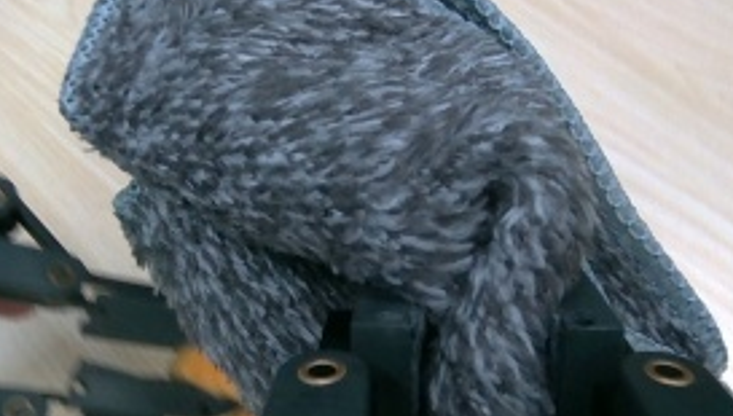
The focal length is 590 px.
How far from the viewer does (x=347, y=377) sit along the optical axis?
0.070 meters

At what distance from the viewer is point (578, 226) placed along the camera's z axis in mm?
80

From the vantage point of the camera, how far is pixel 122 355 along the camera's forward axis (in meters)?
0.236

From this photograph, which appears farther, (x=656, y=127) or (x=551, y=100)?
(x=656, y=127)

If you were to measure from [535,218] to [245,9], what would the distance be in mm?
55

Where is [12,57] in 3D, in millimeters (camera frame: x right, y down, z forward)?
(-180, -76, 317)

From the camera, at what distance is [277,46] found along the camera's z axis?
0.092m

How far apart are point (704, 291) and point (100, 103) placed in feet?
0.778

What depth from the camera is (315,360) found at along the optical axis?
0.074m

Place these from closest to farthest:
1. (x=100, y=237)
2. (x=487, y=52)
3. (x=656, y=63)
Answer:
(x=487, y=52) < (x=100, y=237) < (x=656, y=63)

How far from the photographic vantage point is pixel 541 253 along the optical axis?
7.7 centimetres

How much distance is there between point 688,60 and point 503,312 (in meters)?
0.281

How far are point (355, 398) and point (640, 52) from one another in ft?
0.963

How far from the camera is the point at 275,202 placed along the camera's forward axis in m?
0.085

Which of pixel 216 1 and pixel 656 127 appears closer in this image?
pixel 216 1

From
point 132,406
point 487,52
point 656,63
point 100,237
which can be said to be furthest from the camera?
point 656,63

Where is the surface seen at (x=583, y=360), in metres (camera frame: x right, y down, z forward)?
(0.028, 0.020, 0.073)

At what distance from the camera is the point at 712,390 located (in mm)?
63

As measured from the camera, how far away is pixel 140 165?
9.3 centimetres

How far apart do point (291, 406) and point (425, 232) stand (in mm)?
30

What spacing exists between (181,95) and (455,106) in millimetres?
41

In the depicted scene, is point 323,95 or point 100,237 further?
point 100,237

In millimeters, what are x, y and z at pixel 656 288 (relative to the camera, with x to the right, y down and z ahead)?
(57, 16, 109)
